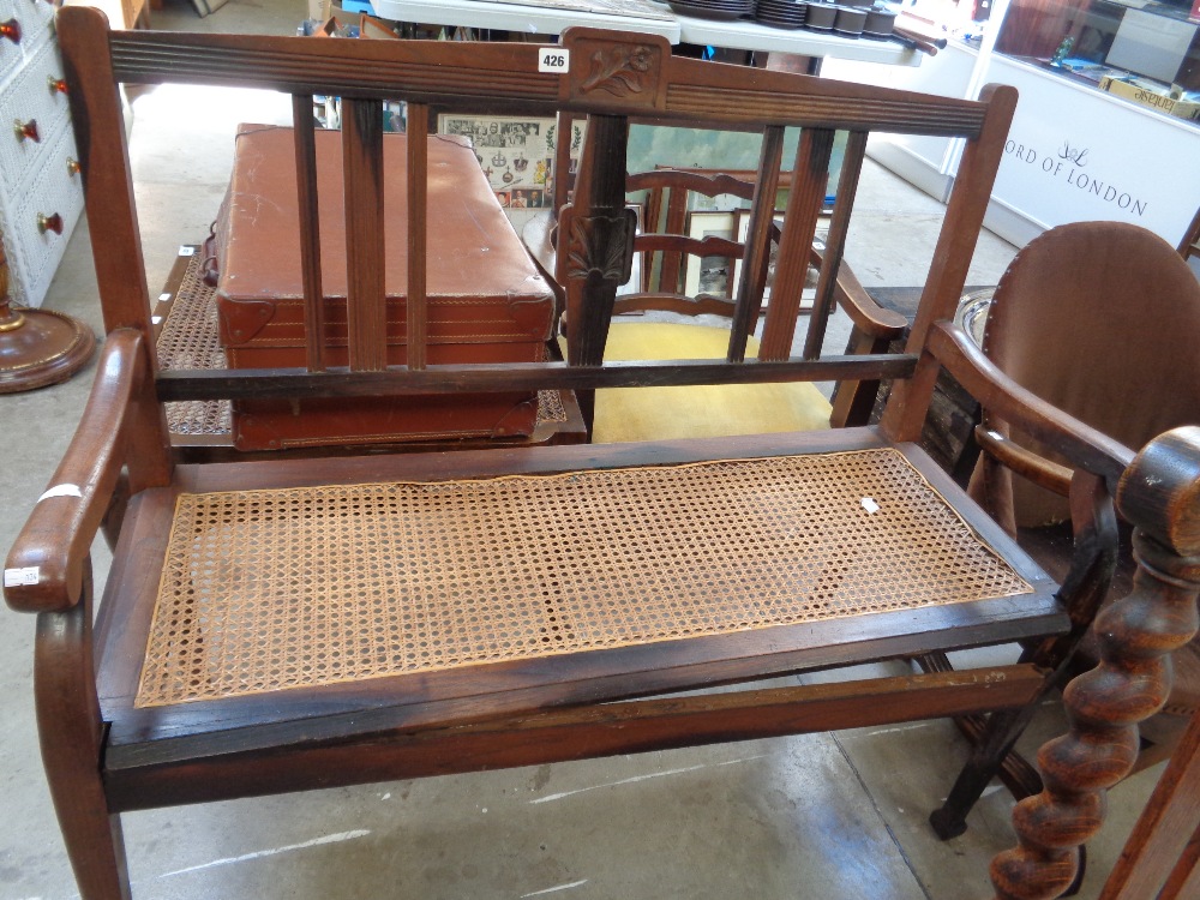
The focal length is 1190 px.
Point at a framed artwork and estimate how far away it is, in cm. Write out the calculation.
Location: (515, 154)
Edge pixels: (439, 115), (553, 175)
Apparent size = sqrt((553 - 439)^2 + (175 - 115)^2) = 129 px
Real size ≈ 29.9 cm
Distance = focal length * real size / apparent size = 1190 * 29.9 / 129 = 275.8 cm
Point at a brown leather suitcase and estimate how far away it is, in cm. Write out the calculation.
Location: (457, 293)
Edge pixels: (215, 231), (541, 358)
Apparent size = sqrt((541 - 215)^2 + (358 - 231)^2) = 350 px
Real size ≈ 44.4 cm
Distance = focal length * real size / apparent size = 1190 * 44.4 / 350 = 151.0 cm
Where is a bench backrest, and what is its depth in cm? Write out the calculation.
Location: (592, 216)
Edge pixels: (88, 173), (981, 209)
Apparent size = sqrt((981 - 88)^2 + (209 - 173)^2) = 894 px
Real size ≈ 98.6 cm
Distance = focal length * real size / apparent size = 1190 * 98.6 / 894 = 131.2 cm
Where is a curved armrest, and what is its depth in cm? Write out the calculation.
Location: (1027, 406)
Edge pixels: (929, 336), (1121, 473)
Apparent size = sqrt((1121 - 929)^2 + (473 - 336)^2) = 236 px
Real size ≈ 27.6 cm
Distance = focal length * real size / apparent size = 1190 * 27.6 / 236 = 139.2 cm
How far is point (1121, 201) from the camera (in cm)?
352.1
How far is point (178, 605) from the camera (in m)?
1.190
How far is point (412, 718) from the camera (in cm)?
112.2
